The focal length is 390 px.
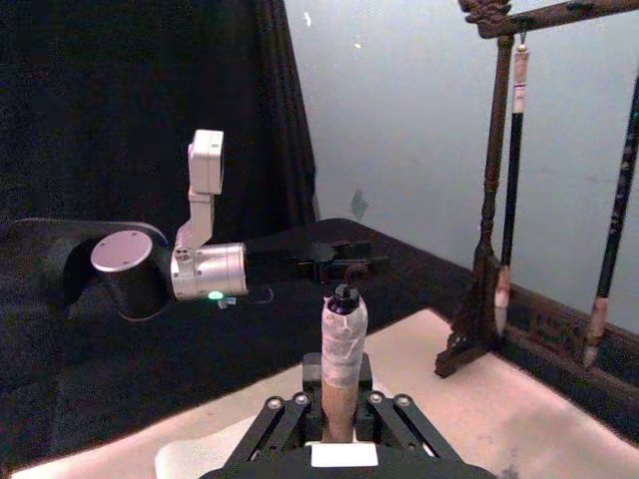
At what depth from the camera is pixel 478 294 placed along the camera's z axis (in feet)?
1.34

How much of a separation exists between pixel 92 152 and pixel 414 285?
677mm

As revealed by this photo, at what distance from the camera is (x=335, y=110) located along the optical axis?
874 mm

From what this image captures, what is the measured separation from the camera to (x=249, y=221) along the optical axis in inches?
40.00

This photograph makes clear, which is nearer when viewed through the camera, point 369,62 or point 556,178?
point 556,178

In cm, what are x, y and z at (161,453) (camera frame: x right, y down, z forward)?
(-14.5, 19.9, 36.3)

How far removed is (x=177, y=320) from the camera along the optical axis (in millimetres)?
607

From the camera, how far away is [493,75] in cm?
51.7

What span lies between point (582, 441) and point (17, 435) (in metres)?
1.00

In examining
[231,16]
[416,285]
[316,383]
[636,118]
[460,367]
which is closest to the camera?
[316,383]

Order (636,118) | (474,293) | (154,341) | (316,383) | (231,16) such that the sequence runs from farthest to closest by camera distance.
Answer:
(231,16)
(154,341)
(474,293)
(636,118)
(316,383)

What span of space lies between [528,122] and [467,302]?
256mm

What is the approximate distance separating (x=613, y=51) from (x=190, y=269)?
1.583ft

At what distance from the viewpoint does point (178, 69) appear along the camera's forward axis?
846mm

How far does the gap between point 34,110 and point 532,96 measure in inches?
32.56

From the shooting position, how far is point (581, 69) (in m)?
0.42

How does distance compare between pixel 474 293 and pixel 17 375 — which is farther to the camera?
pixel 17 375

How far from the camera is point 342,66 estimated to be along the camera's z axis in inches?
31.76

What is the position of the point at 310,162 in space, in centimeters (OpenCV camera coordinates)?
(-1.9, -20.4, 103.3)

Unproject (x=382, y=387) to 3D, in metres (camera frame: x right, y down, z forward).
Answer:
(0.070, 0.158, 0.419)

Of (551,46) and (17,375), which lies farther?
(17,375)

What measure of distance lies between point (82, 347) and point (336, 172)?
2.070ft

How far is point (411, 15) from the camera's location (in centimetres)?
61.3
